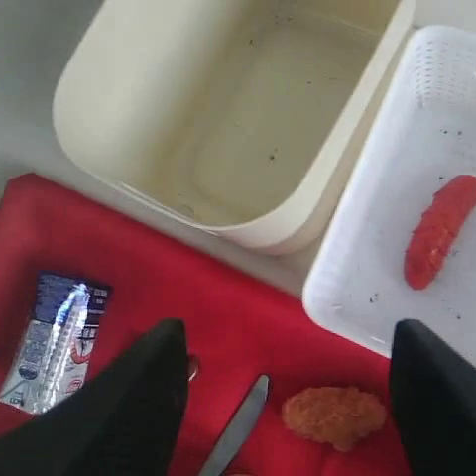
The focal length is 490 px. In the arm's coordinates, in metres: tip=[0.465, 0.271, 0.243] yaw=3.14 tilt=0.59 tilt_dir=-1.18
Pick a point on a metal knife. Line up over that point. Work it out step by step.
Metal knife: at (240, 426)
Spot straight below the gripper: (366, 324)
Offset right in the image ≈ -0.094 m
Offset up in the image ≈ -0.077 m
Image right, in the arm's axes = (cos(yaw), sin(yaw)) = (cos(3.14), sin(3.14)) = (-1.000, 0.002)
Image up, in the arm's axes = (-sin(yaw), cos(yaw)) = (-0.002, -1.000)
Move = offset right × image right + offset up × image up = -0.094 × (-1.000, 0.002) + (-0.077) × (-0.002, -1.000) = (0.094, 0.077) m
Goal = tip + move = (0.465, 0.271) + (0.094, 0.077) = (0.559, 0.348) m
Length of the move = √(0.094² + 0.077²) = 0.122 m
Already lined up (within 0.02 m)? 0.122 ≥ 0.02, so no
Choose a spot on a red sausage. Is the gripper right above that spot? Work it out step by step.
Red sausage: at (438, 228)
Spot straight below the gripper: (366, 324)
Offset right in the image ≈ 0.054 m
Offset up in the image ≈ 0.070 m
Image right, in the arm's axes = (cos(yaw), sin(yaw)) = (cos(3.14), sin(3.14)) = (-1.000, 0.002)
Image up, in the arm's axes = (-sin(yaw), cos(yaw)) = (-0.002, -1.000)
Move = offset right × image right + offset up × image up = 0.054 × (-1.000, 0.002) + 0.070 × (-0.002, -1.000) = (-0.054, -0.070) m
Goal = tip + move = (0.465, 0.271) + (-0.054, -0.070) = (0.411, 0.201) m
Length of the move = √((-0.054)² + (-0.070)²) = 0.088 m
Lined up (within 0.02 m)? 0.088 ≥ 0.02, so no
